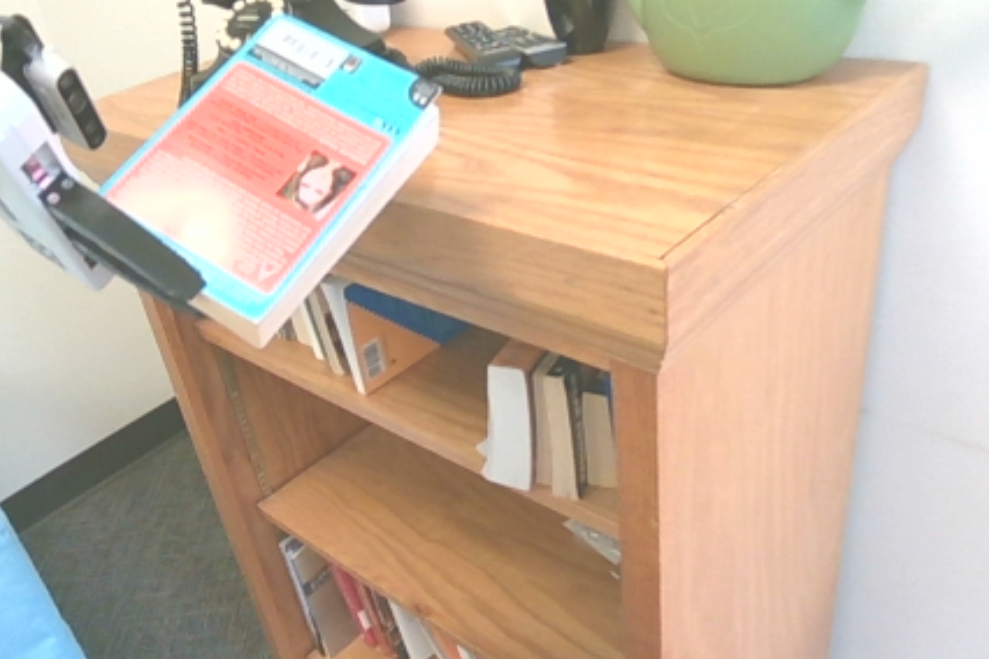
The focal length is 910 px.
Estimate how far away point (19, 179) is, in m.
0.498
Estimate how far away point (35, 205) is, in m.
0.524
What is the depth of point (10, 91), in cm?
46.4
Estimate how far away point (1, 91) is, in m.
0.463
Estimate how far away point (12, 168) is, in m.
0.488
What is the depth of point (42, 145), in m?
0.510
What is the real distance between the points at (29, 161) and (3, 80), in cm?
5.4
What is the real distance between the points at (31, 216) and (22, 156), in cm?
6.1
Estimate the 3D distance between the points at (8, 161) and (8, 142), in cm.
1.2
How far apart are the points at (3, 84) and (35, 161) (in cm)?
5.7
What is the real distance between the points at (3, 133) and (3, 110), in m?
0.012
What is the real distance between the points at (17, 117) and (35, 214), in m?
0.078
